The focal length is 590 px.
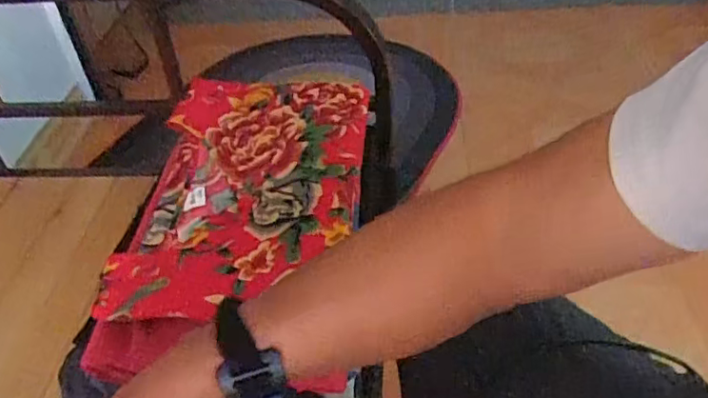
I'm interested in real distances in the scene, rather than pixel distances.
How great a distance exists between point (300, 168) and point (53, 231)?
351 millimetres

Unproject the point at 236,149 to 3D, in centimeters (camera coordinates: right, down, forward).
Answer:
(-12.1, -5.0, 60.2)

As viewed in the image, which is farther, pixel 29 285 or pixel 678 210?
pixel 29 285

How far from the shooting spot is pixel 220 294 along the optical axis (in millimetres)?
483

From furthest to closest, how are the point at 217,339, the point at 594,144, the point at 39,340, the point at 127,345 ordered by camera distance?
the point at 39,340 → the point at 127,345 → the point at 217,339 → the point at 594,144

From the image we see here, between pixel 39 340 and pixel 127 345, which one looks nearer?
pixel 127 345

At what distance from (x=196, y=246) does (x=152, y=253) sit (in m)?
0.04

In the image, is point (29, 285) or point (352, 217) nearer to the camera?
point (352, 217)

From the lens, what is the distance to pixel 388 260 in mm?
344

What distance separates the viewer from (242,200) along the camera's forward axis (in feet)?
1.86

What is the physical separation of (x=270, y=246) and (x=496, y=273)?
244 millimetres

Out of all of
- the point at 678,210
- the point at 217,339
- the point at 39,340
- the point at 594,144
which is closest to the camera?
the point at 678,210

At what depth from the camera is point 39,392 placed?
56.9 centimetres

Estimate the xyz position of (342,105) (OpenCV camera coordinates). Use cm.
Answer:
(-1.3, -9.9, 62.2)

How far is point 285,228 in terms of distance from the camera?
53.2cm

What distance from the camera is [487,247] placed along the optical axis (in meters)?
0.33

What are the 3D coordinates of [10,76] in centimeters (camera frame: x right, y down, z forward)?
(-72.0, -25.7, 123.2)

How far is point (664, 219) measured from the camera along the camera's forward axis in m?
0.27

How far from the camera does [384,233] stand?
355mm

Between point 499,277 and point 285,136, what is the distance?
0.32 metres

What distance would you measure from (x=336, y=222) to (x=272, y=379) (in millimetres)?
208

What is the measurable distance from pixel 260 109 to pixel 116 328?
0.27 metres

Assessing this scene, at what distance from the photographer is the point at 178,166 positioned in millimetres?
606
